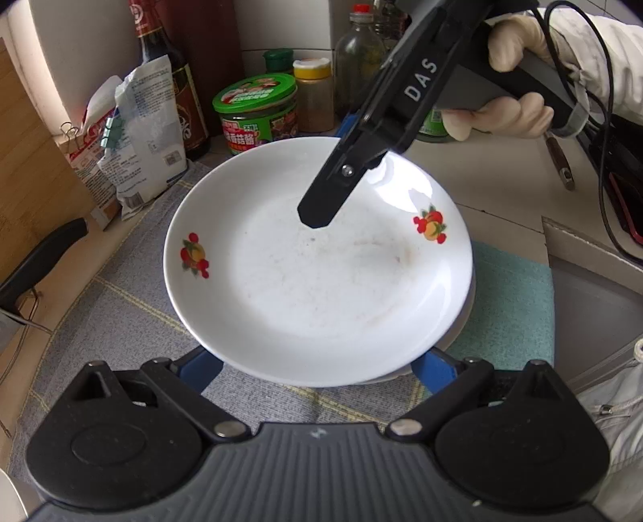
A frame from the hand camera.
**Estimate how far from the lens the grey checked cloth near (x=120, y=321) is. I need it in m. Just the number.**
0.222

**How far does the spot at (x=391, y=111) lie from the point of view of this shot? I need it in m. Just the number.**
0.096

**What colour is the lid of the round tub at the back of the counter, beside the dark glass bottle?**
Green

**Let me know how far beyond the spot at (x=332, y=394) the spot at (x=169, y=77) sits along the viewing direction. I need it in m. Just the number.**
0.060

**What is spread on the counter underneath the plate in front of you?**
A grey checked cloth

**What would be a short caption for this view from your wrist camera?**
Gripper at a white fruit-patterned plate on a kitchen counter

